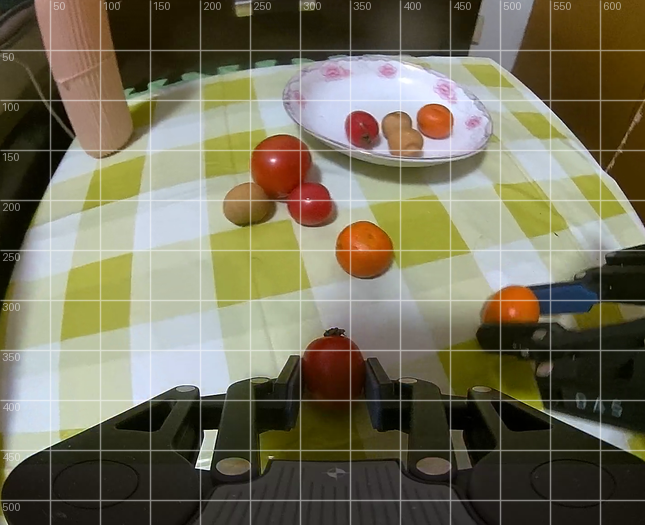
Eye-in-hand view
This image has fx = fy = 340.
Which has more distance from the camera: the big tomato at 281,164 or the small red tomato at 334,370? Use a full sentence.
Comparing the big tomato at 281,164 and the small red tomato at 334,370, the more distant object is the big tomato.
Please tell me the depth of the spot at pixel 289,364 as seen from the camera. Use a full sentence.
The distance between the lens and the spot at pixel 289,364 is 135 mm.
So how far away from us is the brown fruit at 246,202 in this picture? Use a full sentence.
Looking through the camera, the brown fruit at 246,202 is about 209 mm away.
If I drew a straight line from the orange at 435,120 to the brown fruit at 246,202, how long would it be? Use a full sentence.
The distance of the orange at 435,120 from the brown fruit at 246,202 is about 176 mm.
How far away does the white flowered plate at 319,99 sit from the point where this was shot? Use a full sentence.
Looking through the camera, the white flowered plate at 319,99 is about 296 mm away.
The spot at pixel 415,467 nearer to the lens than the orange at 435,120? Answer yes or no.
yes
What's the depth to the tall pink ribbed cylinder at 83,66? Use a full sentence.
The distance between the camera and the tall pink ribbed cylinder at 83,66 comes out to 189 mm.
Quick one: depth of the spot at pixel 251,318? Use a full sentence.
In this image, the depth of the spot at pixel 251,318 is roughly 185 mm.
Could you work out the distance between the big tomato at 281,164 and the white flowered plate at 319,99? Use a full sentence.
The white flowered plate at 319,99 lies at a distance from the big tomato at 281,164 of about 127 mm.
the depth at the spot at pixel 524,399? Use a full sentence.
Relative to the camera, the spot at pixel 524,399 sits at a depth of 159 mm.
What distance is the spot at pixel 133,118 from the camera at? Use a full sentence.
In camera coordinates, the spot at pixel 133,118 has a depth of 308 mm.
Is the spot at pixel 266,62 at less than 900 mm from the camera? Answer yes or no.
yes
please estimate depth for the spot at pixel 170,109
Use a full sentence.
The spot at pixel 170,109 sits 313 mm from the camera.
